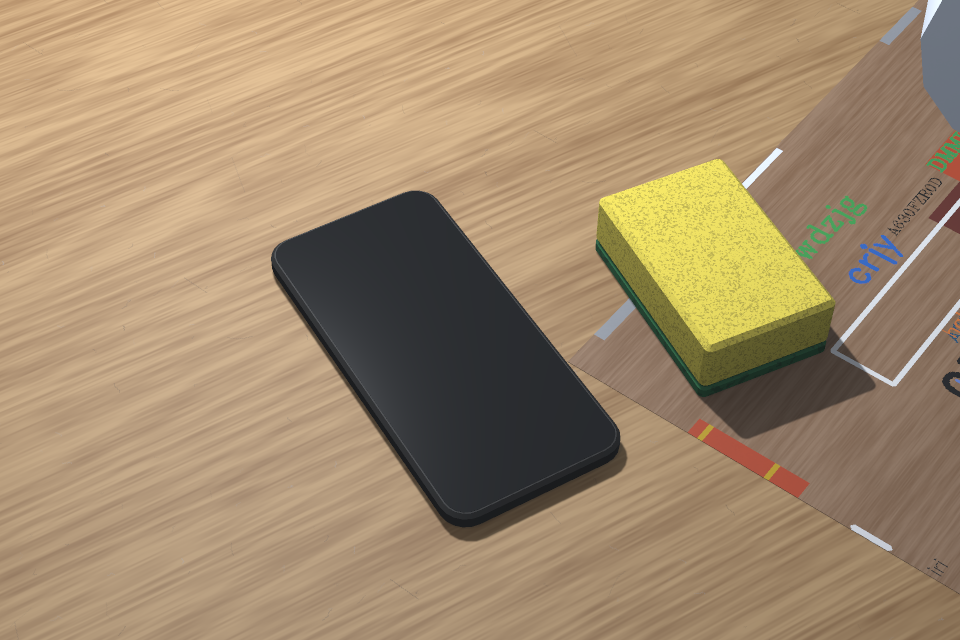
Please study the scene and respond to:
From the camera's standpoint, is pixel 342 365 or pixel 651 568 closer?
pixel 651 568

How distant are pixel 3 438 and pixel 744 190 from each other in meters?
0.304

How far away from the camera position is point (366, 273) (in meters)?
0.737

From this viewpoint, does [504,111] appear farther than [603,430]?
Yes

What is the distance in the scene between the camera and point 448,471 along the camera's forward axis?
26.53 inches

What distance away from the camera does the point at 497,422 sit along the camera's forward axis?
2.260 feet

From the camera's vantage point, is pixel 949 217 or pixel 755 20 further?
pixel 755 20

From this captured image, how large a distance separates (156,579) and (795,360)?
0.257m

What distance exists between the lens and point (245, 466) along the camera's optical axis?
0.685 meters

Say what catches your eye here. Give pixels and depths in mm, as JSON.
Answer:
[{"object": "sponge", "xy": [713, 277], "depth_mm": 708}]

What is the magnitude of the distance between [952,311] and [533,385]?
0.573 ft

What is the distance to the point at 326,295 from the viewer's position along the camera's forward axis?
729 millimetres

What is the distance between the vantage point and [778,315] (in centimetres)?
69.5

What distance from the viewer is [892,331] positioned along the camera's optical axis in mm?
730

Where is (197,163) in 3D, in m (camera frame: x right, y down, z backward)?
(-0.121, -0.067, -0.788)

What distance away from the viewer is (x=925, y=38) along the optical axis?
0.684 metres

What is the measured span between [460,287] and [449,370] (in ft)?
0.140

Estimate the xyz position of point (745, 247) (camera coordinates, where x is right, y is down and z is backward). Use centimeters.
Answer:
(10.3, -2.8, -71.8)
